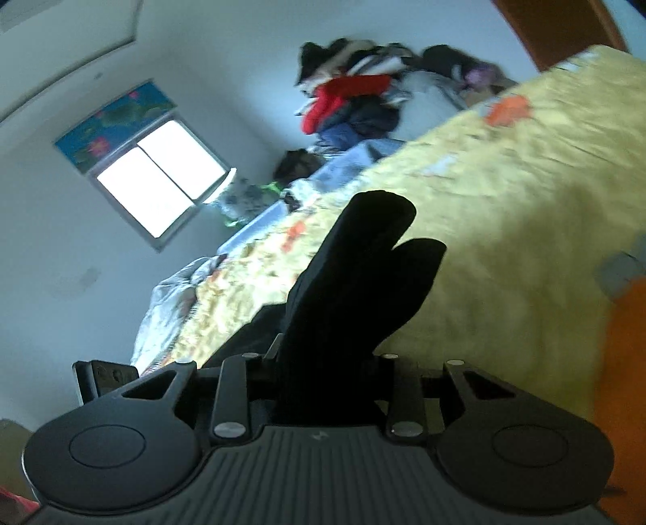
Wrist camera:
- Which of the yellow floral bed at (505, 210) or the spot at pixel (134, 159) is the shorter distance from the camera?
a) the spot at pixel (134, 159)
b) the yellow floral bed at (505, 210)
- b)
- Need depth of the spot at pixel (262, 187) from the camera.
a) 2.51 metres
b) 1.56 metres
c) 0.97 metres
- a)
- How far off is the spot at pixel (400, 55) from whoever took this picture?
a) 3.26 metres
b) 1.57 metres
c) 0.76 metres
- b)
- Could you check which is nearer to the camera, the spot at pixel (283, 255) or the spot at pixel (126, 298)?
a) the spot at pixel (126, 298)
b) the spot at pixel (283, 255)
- b)
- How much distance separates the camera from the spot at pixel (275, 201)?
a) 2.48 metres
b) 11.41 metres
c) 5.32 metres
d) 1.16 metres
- a)
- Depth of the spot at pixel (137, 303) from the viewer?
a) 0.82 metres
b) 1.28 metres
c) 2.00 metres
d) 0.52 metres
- c)
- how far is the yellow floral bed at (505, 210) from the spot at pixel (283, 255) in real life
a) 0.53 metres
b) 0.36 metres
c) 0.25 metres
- a)
